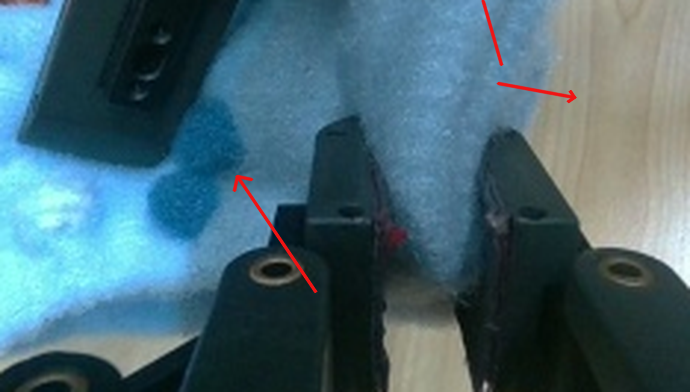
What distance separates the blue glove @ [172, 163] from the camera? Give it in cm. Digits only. 10.4
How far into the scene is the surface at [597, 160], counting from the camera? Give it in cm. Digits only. 21.1
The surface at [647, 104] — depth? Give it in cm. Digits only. 21.4
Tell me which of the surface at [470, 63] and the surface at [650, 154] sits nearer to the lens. surface at [470, 63]
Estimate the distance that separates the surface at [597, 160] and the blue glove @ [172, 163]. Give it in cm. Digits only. 15.5
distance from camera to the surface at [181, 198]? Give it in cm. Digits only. 10.4
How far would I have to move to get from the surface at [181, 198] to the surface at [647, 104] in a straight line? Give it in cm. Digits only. 17.2
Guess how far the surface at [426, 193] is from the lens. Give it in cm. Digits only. 8.8
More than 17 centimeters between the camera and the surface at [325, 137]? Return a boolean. false
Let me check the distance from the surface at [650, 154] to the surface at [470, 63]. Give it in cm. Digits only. 14.3
